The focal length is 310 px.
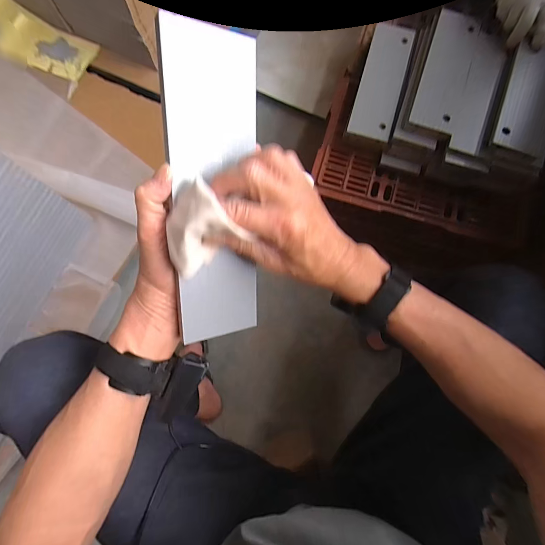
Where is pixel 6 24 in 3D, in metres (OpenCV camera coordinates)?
(-0.682, -0.636, 0.841)

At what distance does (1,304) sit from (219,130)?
0.59m

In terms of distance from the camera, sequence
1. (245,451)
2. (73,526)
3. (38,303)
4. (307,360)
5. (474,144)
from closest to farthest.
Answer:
(73,526)
(245,451)
(474,144)
(38,303)
(307,360)

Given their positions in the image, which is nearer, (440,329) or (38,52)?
(440,329)

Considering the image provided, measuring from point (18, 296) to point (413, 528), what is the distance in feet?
2.48

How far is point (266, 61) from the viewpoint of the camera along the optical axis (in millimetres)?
959

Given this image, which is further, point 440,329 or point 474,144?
point 474,144

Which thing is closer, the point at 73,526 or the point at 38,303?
the point at 73,526

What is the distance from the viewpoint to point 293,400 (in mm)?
775

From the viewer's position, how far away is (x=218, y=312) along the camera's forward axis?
323mm

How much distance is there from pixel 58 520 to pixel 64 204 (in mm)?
562

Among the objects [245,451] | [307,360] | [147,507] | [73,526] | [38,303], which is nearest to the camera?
[73,526]

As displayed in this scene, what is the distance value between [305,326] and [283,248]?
58.6cm

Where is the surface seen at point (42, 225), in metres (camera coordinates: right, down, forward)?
(-0.441, -0.089, 0.616)

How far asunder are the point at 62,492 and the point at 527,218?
840 millimetres

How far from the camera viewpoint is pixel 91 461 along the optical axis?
278 mm

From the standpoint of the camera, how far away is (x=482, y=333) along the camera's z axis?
27.9 centimetres

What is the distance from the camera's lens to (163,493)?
358mm

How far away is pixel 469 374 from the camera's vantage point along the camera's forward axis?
0.886 feet

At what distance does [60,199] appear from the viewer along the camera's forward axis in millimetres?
627

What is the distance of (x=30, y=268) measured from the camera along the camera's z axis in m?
0.63

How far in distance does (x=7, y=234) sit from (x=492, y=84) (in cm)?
89.0

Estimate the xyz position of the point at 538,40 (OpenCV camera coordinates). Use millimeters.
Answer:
(458, -400, 540)
